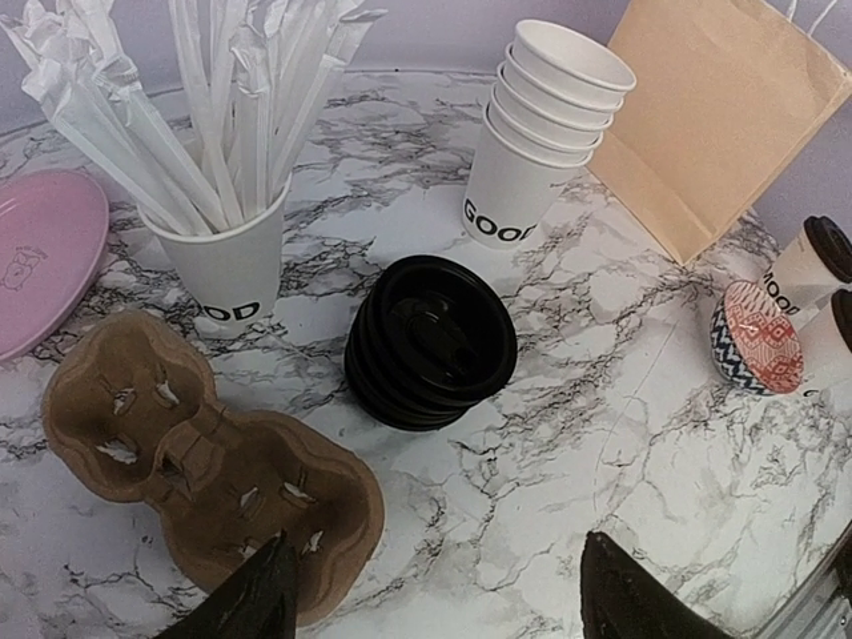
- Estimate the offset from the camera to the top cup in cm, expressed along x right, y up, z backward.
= (9.6, 14.5, -23.1)
